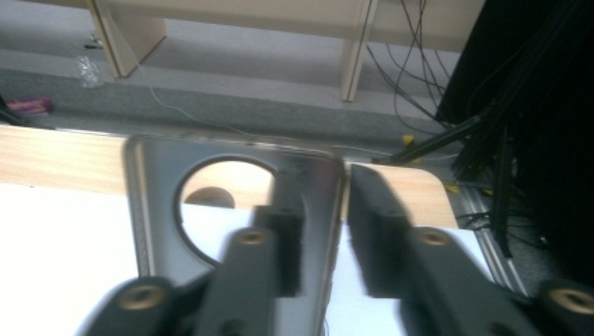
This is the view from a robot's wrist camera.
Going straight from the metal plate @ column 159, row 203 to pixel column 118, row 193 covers 0.22 m.
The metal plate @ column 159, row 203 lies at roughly 0.10 m from the camera.
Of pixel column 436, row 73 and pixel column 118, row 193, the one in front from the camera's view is pixel column 118, row 193.
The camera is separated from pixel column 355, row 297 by 0.23 m.
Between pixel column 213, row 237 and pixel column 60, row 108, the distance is 1.53 m.
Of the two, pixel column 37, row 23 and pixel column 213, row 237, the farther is pixel column 37, row 23.
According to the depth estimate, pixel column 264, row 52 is 1.93 m from the camera.
